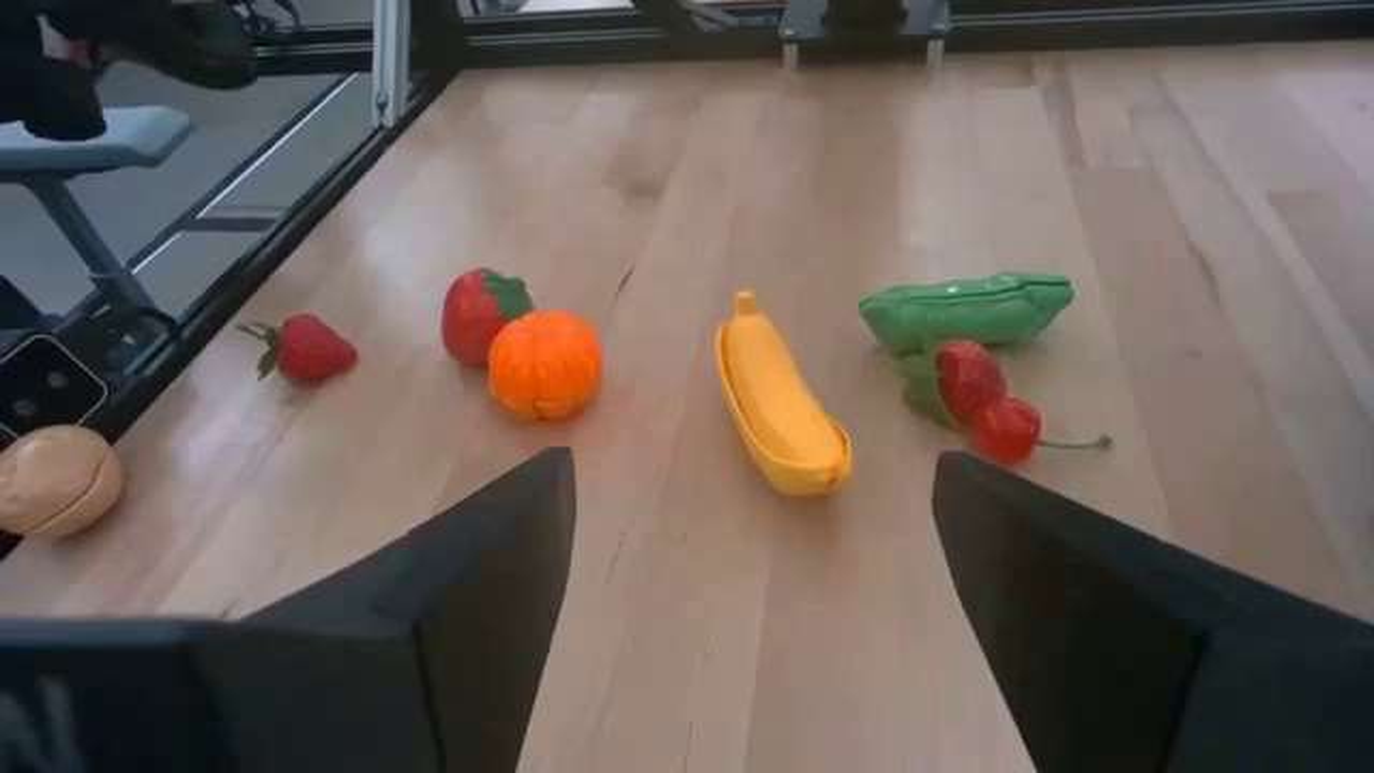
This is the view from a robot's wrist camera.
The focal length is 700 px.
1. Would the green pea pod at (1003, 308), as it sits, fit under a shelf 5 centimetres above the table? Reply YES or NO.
YES.
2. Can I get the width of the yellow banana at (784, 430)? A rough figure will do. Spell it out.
Three centimetres.
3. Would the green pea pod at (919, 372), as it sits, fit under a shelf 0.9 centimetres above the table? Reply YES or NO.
NO.
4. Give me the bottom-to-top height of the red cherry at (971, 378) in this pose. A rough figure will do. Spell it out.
Three centimetres.
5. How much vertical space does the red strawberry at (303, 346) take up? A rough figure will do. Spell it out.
Three centimetres.
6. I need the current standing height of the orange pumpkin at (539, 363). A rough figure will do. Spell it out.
Four centimetres.
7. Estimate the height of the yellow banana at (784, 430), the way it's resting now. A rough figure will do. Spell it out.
Four centimetres.
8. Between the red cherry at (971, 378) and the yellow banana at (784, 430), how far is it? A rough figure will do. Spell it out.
Eight centimetres.
